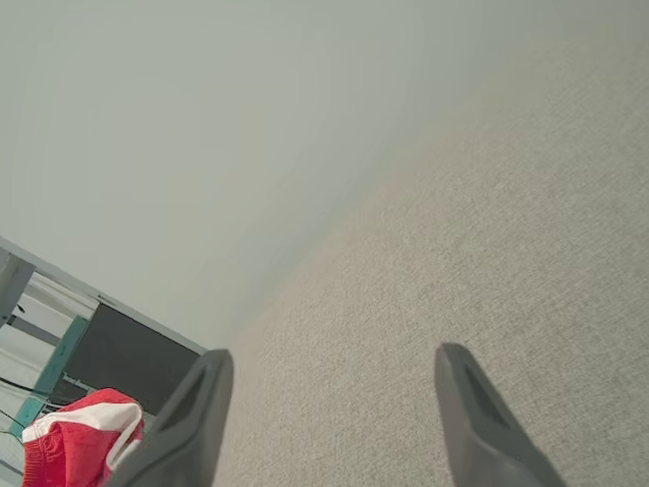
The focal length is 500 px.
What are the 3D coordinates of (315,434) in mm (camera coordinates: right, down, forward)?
(-6, 115, 290)

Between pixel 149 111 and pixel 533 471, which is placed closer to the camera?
pixel 533 471

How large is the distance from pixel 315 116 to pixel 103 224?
412 mm

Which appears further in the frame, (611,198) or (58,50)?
(58,50)

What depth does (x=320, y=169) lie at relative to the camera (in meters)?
0.81

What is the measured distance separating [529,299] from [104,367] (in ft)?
5.52

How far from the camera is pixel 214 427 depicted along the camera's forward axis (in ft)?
0.29

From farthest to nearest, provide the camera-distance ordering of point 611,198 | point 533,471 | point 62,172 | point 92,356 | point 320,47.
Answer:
1. point 92,356
2. point 62,172
3. point 320,47
4. point 611,198
5. point 533,471

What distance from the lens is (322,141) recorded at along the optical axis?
785mm

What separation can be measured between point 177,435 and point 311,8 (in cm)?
69.4

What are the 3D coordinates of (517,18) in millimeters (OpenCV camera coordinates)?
(247, -285, 686)

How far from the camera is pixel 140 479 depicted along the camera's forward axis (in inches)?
2.76

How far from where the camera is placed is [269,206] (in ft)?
2.78

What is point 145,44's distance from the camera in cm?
72.0

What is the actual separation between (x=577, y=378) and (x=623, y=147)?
0.11 meters

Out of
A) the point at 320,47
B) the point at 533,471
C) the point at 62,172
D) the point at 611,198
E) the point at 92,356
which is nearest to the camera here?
the point at 533,471

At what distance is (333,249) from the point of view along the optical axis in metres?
0.46

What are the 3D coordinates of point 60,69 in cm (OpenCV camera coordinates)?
(-36.9, -24.0, 74.1)

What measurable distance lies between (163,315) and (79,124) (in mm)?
379

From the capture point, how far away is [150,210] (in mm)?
858

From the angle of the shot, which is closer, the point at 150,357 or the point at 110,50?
the point at 110,50

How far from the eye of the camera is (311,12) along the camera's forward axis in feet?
2.27

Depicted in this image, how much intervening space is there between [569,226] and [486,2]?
547 millimetres
